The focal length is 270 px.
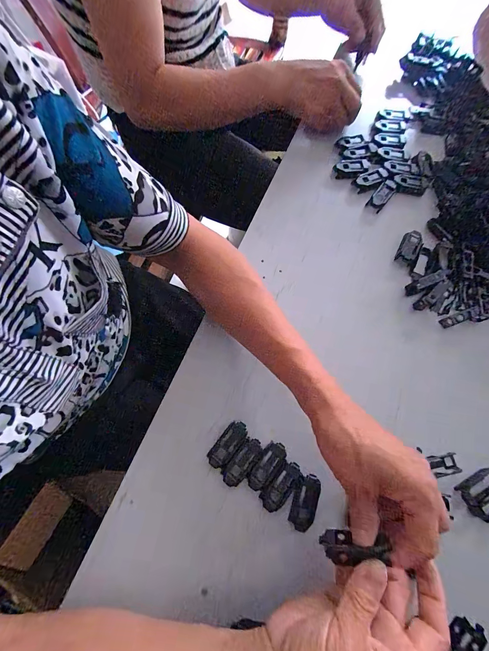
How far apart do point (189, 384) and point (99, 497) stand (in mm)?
280

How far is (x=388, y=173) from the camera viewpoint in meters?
0.397

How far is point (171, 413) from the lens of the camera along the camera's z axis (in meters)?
0.320

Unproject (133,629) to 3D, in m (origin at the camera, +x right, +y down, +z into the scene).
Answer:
(-0.088, 0.242, 0.218)

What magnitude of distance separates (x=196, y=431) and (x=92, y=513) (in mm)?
268

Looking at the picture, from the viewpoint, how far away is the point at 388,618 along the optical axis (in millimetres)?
198

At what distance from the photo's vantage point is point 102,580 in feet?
0.867

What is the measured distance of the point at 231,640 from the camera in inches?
8.09

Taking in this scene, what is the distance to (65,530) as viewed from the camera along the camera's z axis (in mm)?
416

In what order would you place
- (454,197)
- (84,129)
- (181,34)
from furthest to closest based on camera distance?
(181,34) > (454,197) > (84,129)

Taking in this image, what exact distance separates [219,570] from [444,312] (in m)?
0.386

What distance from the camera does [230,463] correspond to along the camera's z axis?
280 millimetres

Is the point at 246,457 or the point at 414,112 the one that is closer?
the point at 246,457

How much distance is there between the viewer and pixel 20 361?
0.687 feet

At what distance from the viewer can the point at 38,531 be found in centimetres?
40.7

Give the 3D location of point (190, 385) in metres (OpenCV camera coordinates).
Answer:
(-0.064, 0.072, 0.325)

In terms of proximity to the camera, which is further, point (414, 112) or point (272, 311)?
point (414, 112)

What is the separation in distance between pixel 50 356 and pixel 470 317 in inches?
18.04

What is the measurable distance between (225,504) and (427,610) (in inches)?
7.14

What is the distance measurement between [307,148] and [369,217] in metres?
0.152

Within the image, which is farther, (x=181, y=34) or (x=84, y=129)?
(x=181, y=34)

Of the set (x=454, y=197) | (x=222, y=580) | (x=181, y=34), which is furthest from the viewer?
(x=181, y=34)

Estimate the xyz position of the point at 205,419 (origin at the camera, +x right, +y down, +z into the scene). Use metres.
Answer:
(-0.045, 0.110, 0.321)
